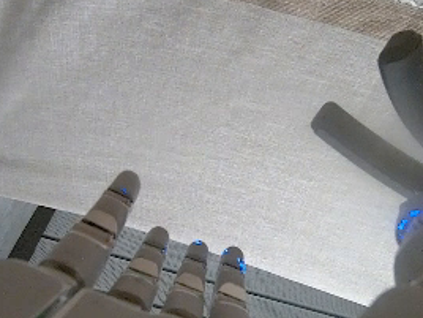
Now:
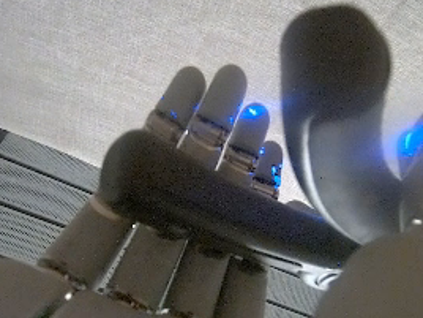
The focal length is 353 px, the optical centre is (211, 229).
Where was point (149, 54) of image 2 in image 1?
[185, 132]
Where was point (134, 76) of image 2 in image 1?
[174, 151]
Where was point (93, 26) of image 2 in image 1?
[139, 117]
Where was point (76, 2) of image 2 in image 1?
[125, 101]
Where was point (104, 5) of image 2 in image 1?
[148, 100]
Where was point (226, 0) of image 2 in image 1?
[246, 81]
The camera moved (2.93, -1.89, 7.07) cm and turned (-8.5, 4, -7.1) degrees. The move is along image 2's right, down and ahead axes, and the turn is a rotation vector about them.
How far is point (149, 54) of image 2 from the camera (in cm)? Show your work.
Same point in image 1: (185, 132)
Lens distortion: small, but non-square pixels can throw off triangulation
Estimated depth ≈ 53.1 cm
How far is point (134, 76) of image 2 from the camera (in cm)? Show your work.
Same point in image 1: (174, 151)
Lens distortion: small, but non-square pixels can throw off triangulation
Estimated depth ≈ 55.9 cm
